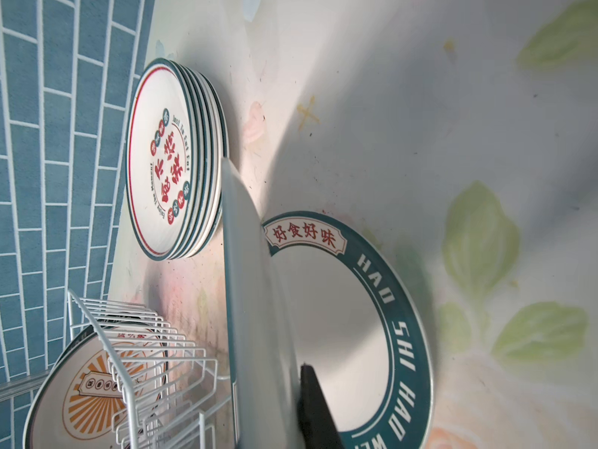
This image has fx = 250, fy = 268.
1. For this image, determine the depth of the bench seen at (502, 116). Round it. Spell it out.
thirteen centimetres
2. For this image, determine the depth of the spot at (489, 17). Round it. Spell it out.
thirteen centimetres
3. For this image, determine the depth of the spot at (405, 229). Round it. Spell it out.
sixteen centimetres
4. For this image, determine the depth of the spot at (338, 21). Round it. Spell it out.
nineteen centimetres
